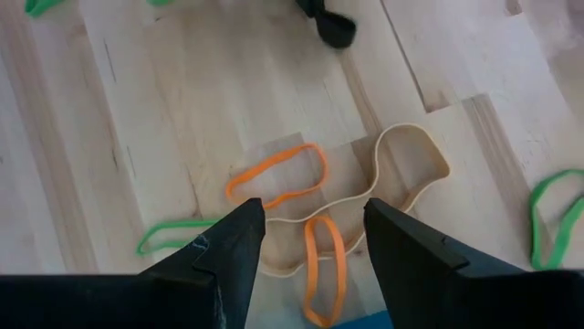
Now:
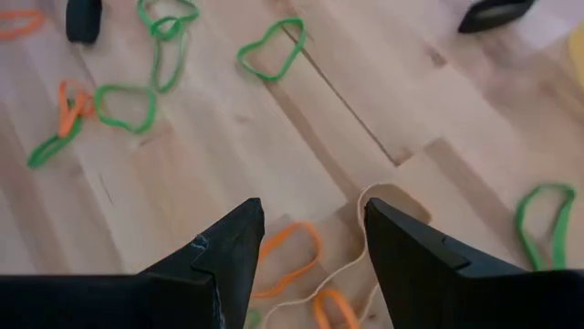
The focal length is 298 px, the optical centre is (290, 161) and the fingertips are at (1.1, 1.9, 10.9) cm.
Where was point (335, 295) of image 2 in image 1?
[329, 223]
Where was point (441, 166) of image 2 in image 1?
[473, 124]
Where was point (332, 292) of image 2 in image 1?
[327, 220]
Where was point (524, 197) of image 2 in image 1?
[547, 177]
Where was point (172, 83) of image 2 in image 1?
out of view
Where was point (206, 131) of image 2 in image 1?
[232, 22]
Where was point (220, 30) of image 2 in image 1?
out of view
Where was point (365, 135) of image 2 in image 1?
[404, 69]
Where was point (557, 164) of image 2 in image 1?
out of view
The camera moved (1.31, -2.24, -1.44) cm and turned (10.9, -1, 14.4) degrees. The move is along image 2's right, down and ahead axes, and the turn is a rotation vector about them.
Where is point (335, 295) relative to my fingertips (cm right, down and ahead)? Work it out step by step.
In image 1: (329, 223)
Lens distortion: small
Without the rotation = (329, 223) rotated by (-10.9, 1, -14.4) degrees = (359, 272)
Shift in x = 359 − 335 = 24 px
Pixels from centre = 359 − 290 = 69 px
Depth = (focal length × move right − pixels from centre × move ahead) / shift = (298 × 1.31 − 69 × (-1.44)) / 24 = (390.38 − (-99.36)) / 24 = 489.74 / 24 = 20.4 cm
Right of the camera = (x − centre x) × depth / focal length = (335 − 290) × 20.4 / 298 = 3.1 cm
Down from the camera = (y − centre y) × depth / focal length = (295 − 161) × 20.4 / 298 = 9.2 cm
From the fingertips = (right, down, depth) − fingertips = (3.1, 9.2, 20.4) − (1.1, 1.9, 10.9) = (2.0, 7.3, 9.5) cm
If I closed now, would that point be between the fingertips? no
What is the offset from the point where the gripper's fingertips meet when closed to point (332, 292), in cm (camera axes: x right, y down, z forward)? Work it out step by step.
In image 1: (327, 220)
Lens distortion: small
Without the rotation = (327, 220) rotated by (-10.9, 1, -14.4) degrees = (356, 269)
Shift in x = 356 − 332 = 24 px
Pixels from centre = 356 − 290 = 66 px
Depth = (focal length × move right − pixels from centre × move ahead) / shift = (298 × 1.31 − 66 × (-1.44)) / 24 = (390.38 − (-95.04)) / 24 = 485.42 / 24 = 20.2 cm
Right of the camera = (x − centre x) × depth / focal length = (332 − 290) × 20.2 / 298 = 2.8 cm
Down from the camera = (y − centre y) × depth / focal length = (292 − 161) × 20.2 / 298 = 8.9 cm
From the fingertips = (right, down, depth) − fingertips = (2.8, 8.9, 20.2) − (1.1, 1.9, 10.9) = (1.7, 7.0, 9.3) cm
If I closed now, would that point be between the fingertips? no
